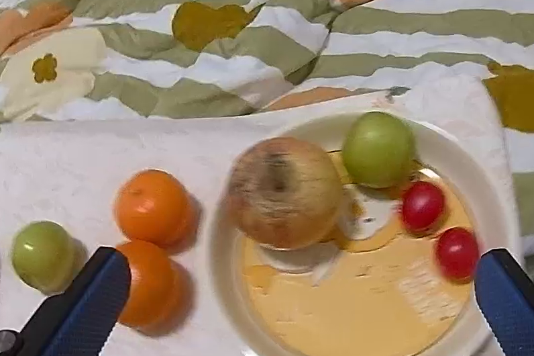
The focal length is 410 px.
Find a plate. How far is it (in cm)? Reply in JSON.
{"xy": [441, 152], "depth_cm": 28.5}
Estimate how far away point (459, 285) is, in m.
0.239
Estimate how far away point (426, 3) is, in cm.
74.5
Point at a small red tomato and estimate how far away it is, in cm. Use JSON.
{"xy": [457, 246], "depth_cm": 23.2}
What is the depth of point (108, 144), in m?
0.364
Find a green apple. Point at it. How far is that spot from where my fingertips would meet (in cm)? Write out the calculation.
Where the fingertips would meet: at (302, 251), depth ≈ 12.9 cm
Green apple: at (378, 146), depth ≈ 26.3 cm
Ahead = object depth − fingertip depth = 26.3 − 12.9 = 13.4 cm
Right of the fingertips ≈ 5.0 cm
Down from the fingertips ≈ -3.1 cm
Total distance = √(ahead² + right² + down²) = √(13.4² + 5.0² + (-3.1)²) = 14.6 cm
